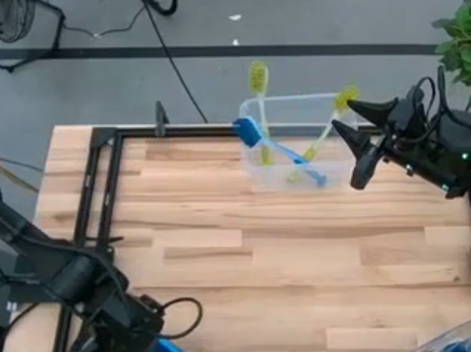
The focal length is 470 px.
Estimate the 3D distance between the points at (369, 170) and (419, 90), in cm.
15.6
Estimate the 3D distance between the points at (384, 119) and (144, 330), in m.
0.474
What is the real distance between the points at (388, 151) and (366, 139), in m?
0.040
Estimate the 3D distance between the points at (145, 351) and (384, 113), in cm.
51.4
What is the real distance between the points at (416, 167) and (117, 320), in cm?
46.8
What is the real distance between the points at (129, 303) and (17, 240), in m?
0.174
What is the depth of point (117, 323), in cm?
64.7
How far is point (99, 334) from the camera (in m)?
0.722
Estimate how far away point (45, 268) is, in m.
0.630
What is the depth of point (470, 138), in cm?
59.3
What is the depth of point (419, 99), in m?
0.713
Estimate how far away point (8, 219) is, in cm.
64.7
